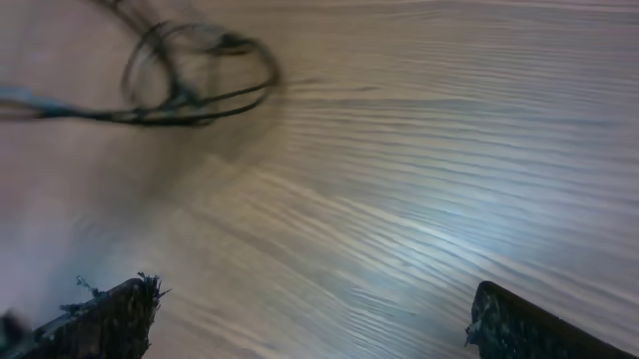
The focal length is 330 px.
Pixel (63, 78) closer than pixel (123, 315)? No.
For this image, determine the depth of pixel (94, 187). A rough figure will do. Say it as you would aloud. Five hundred fourteen millimetres.
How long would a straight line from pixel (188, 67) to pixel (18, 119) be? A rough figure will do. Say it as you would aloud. Five hundred millimetres.
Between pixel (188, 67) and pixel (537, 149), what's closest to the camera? Pixel (537, 149).
